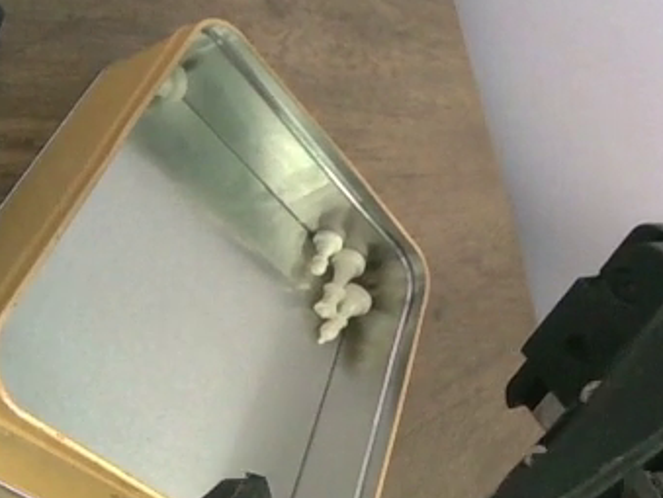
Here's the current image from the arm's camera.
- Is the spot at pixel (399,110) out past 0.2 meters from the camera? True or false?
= True
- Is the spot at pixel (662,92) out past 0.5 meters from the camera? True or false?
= True
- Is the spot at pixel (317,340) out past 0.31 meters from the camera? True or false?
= True
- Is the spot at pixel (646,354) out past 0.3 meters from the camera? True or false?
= False
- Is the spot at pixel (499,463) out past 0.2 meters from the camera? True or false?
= True
